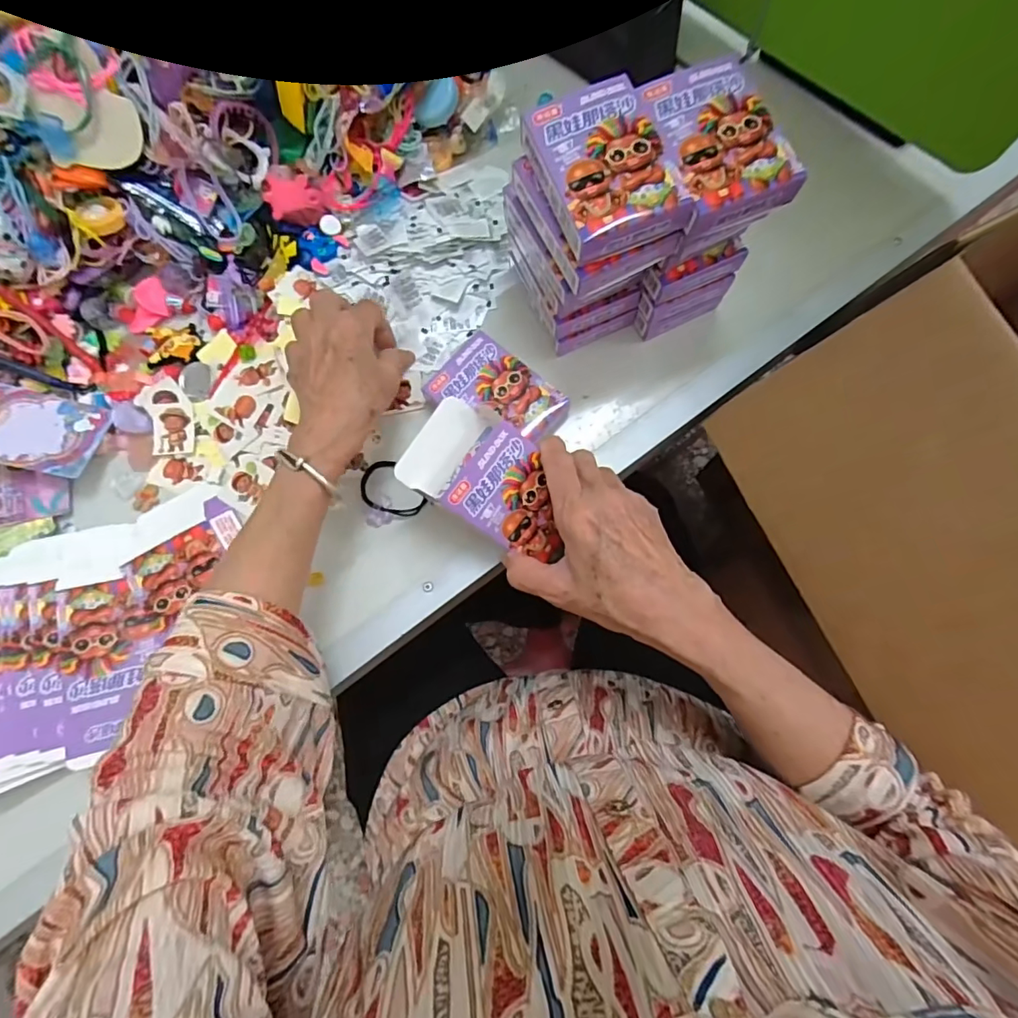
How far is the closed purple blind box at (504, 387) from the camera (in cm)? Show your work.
Opposite edges: (447, 360), (547, 434)
Actual size ≈ 9.5 cm
Apparent size = √((547 − 447)² + (434 − 360)²) = 124 px
Focal length ≈ 520 px
Distance = focal length × actual size ÷ apparent size = 520 × 9.5 ÷ 124 = 39.8 cm
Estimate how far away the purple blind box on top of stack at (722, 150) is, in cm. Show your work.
Opposite edges: (698, 65), (750, 223)
Actual size ≈ 9.5 cm
Apparent size = √((750 − 698)² + (223 − 65)²) = 166 px
Distance = focal length × actual size ÷ apparent size = 520 × 9.5 ÷ 166 = 29.8 cm
